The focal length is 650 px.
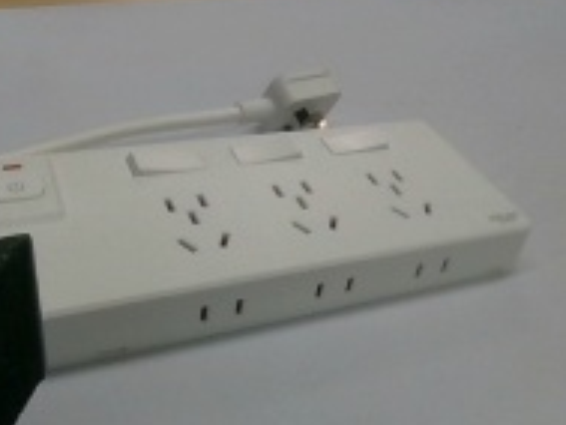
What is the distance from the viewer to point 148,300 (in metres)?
0.205

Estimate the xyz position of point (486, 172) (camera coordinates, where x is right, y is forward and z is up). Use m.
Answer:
(0.107, 0.347, 0.021)

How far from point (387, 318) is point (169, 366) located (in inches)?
3.35

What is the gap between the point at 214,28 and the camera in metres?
0.438

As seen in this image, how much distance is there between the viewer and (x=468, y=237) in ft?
0.845

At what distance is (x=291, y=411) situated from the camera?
0.208 m

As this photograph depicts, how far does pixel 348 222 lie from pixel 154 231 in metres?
0.074

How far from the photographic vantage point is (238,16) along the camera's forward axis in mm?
460

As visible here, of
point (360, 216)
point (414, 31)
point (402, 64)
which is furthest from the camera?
point (414, 31)

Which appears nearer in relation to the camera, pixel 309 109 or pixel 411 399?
pixel 411 399

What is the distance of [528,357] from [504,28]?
0.361 m

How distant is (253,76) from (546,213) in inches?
7.13

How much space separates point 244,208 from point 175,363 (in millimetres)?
65

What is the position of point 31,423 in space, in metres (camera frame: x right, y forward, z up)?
(-0.075, 0.190, -0.063)

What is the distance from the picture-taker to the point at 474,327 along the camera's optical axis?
0.825 feet

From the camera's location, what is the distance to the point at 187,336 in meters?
0.220

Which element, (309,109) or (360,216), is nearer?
(360,216)

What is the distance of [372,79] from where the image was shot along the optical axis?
1.354ft

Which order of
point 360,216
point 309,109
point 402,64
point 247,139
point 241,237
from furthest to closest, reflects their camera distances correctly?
point 402,64 > point 309,109 > point 247,139 > point 360,216 > point 241,237

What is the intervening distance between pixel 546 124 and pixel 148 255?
28.6 centimetres

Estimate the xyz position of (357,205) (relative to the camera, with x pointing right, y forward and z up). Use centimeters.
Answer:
(3.0, 26.1, 0.3)

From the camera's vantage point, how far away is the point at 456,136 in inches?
14.62

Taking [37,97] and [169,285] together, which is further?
[37,97]
